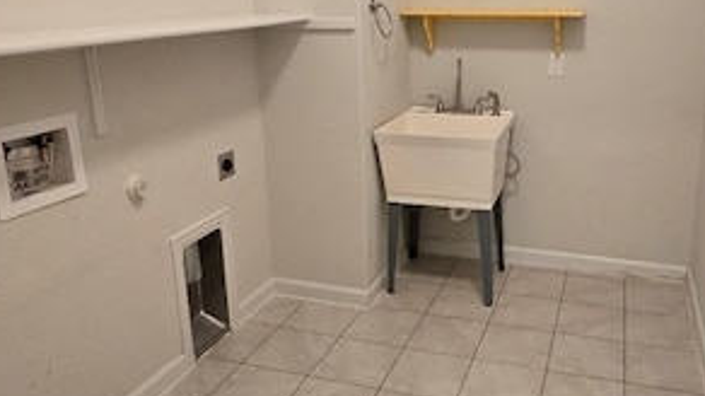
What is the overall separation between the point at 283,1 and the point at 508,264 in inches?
68.8

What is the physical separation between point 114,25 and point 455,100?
1638 mm

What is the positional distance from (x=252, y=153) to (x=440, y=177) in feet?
2.72

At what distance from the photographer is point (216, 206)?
8.41ft

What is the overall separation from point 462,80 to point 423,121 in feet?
1.04

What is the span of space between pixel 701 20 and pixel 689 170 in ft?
2.30

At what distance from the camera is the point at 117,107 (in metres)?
2.03

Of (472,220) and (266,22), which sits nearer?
(266,22)

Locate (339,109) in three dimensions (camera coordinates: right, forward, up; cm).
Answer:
(-4, 260, 38)

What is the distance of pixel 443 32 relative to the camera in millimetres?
2962

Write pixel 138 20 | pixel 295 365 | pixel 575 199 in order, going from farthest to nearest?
pixel 575 199
pixel 295 365
pixel 138 20

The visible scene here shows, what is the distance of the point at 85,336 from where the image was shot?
2.06 meters

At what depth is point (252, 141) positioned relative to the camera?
273 centimetres

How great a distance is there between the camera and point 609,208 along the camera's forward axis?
2925 millimetres

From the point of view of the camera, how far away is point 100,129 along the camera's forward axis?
1.97m

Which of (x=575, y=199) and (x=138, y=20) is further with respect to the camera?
(x=575, y=199)

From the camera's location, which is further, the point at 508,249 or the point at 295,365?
the point at 508,249

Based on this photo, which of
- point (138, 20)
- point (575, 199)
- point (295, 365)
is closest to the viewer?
point (138, 20)

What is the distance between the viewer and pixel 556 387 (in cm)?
223

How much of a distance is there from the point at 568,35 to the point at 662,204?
3.09 feet

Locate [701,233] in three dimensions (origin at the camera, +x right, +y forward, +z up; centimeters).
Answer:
(154, 254, -15)

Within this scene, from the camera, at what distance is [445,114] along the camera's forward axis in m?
2.94

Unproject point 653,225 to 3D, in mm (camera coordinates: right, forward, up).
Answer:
(1489, 2872, -136)
